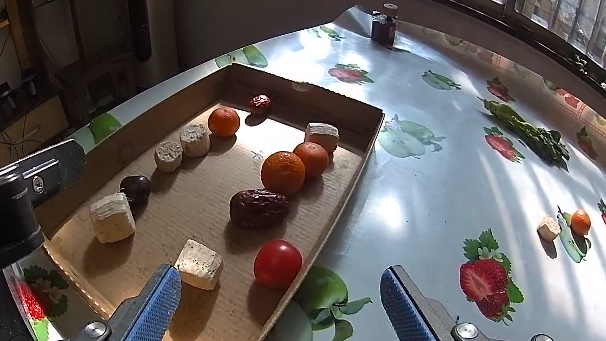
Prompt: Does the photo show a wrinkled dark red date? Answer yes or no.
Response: Yes.

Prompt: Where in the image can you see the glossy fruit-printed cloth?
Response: (430,201)

